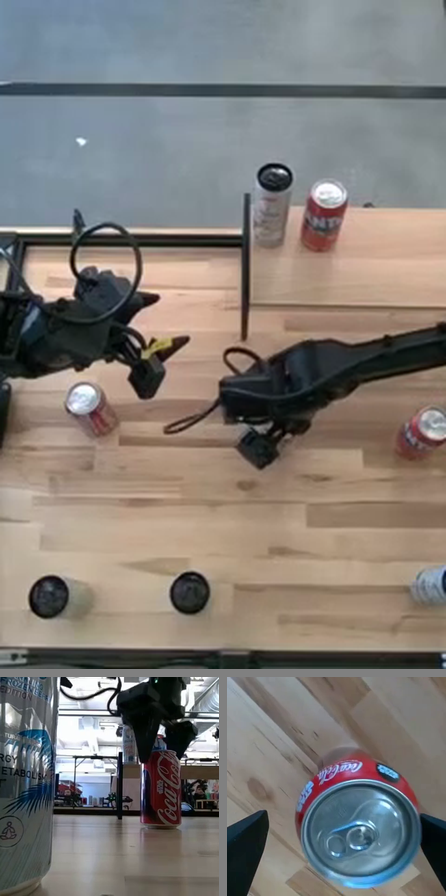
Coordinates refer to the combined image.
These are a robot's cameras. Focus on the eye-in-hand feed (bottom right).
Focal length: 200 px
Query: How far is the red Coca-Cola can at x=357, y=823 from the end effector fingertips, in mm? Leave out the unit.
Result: 21
